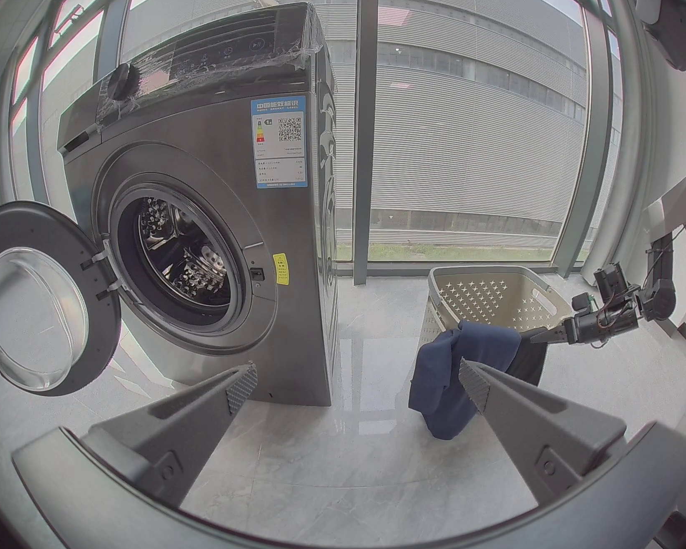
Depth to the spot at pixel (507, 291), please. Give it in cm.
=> It's 60.8cm away.
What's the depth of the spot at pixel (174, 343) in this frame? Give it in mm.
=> The spot at pixel (174, 343) sits about 462mm away.
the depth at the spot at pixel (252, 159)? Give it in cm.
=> It's roughly 23.6cm from the lens.
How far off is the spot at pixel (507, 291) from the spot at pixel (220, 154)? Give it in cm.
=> Just about 82.9cm.
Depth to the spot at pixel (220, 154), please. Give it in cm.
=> Around 23.2cm.
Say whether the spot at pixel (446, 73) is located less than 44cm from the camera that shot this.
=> no
